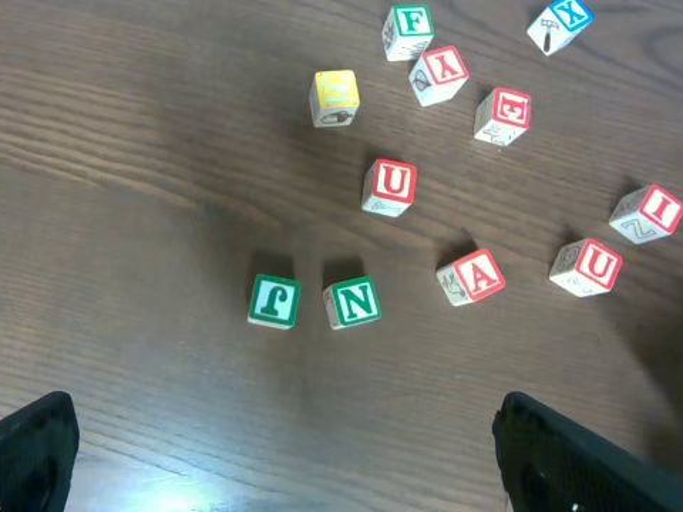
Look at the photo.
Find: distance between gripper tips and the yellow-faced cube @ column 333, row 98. Roughly 11.7 inches
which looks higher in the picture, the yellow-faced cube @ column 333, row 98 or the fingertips The yellow-faced cube @ column 333, row 98
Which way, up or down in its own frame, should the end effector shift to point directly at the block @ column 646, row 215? Down
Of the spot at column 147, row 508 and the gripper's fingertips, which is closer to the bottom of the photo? The spot at column 147, row 508
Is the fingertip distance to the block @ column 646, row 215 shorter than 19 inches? Yes
